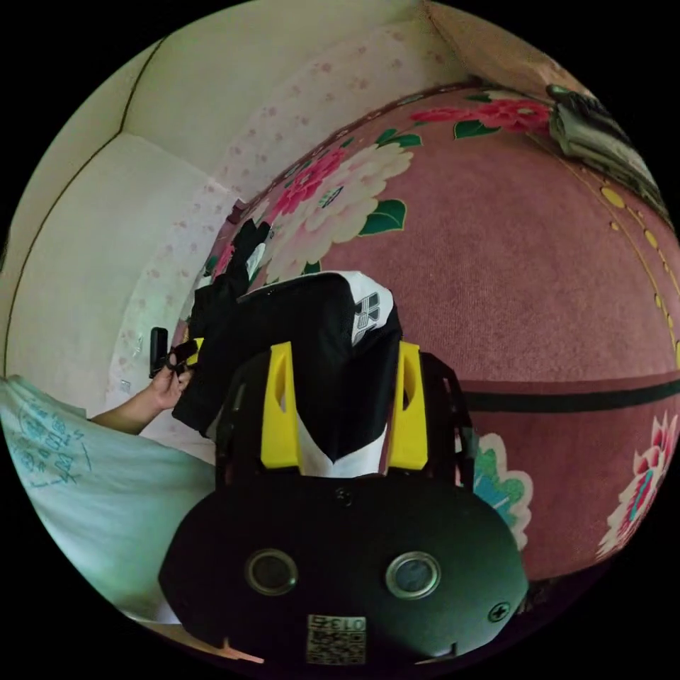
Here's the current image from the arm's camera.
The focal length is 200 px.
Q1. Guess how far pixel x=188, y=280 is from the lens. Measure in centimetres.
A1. 135.8

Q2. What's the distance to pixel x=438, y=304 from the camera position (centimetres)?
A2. 20.7

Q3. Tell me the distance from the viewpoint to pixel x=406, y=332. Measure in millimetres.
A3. 221

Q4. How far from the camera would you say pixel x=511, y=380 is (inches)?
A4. 5.4

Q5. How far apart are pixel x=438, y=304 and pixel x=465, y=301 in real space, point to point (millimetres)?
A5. 30

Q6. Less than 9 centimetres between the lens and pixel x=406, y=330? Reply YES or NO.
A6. NO.

